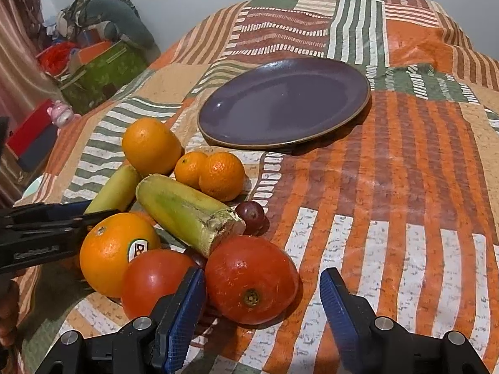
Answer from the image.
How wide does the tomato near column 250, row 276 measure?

Approximately 44 millimetres

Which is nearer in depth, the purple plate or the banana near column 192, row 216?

The banana

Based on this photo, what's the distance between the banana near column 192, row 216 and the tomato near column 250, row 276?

Approximately 55 millimetres

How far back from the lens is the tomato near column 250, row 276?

Approximately 108 millimetres

